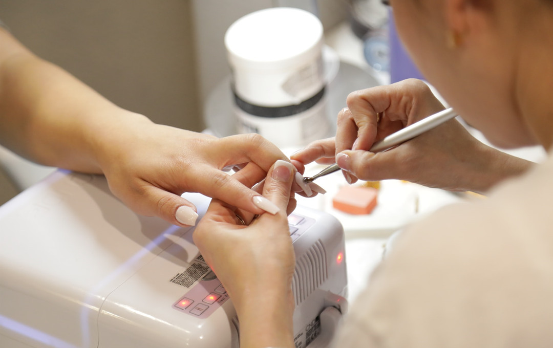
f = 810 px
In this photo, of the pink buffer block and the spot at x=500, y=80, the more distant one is the pink buffer block.
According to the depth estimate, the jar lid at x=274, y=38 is 68.4cm from the camera.
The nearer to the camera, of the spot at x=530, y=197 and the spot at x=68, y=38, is the spot at x=530, y=197.
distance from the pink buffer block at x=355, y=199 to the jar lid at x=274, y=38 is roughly 15.3cm
